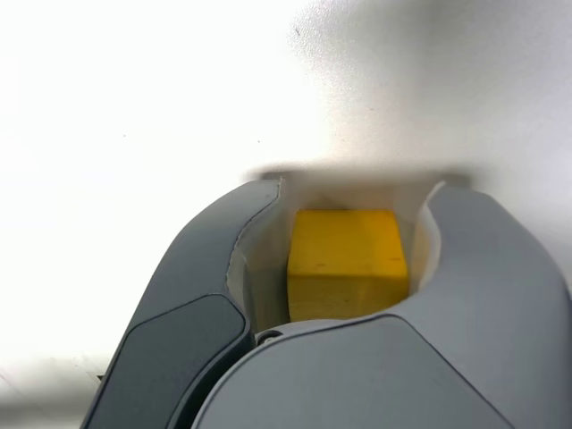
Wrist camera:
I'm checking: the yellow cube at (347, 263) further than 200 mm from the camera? no
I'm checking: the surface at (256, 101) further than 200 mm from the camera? no
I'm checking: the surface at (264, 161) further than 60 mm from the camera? yes
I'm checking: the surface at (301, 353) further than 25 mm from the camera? yes
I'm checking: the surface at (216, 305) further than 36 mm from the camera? yes
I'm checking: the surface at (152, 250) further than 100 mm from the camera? yes
